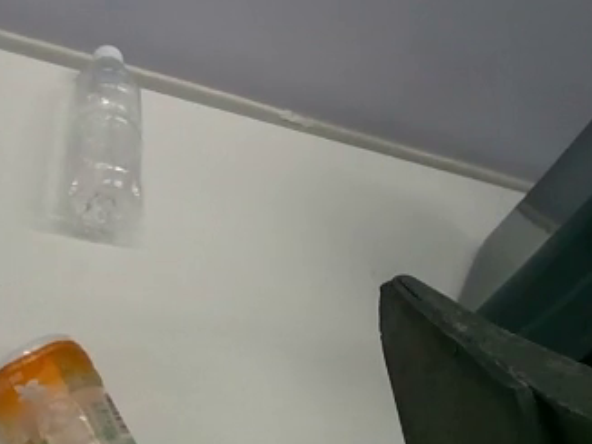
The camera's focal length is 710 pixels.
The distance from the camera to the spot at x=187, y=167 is 66.2 cm.
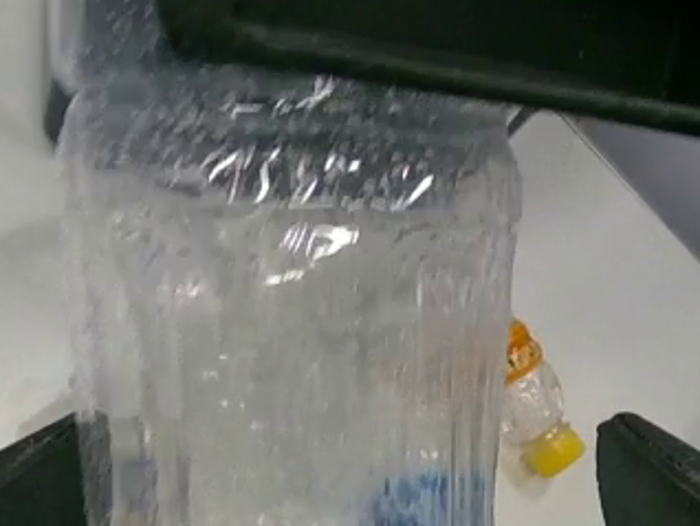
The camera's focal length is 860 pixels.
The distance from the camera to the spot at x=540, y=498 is 50.9 cm.
